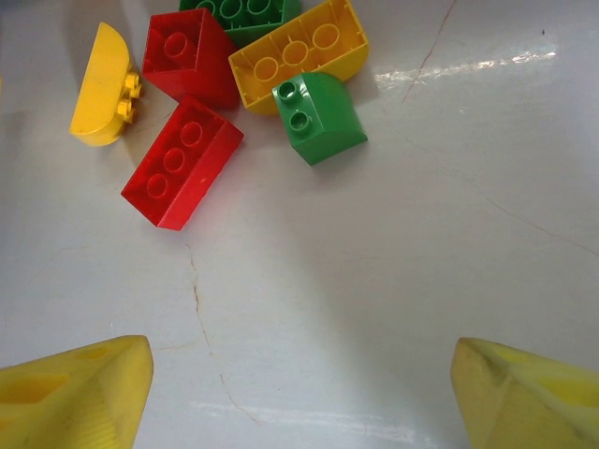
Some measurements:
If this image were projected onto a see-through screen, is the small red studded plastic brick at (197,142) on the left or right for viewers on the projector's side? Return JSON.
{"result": "left"}
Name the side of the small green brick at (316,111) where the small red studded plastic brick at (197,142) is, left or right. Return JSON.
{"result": "left"}
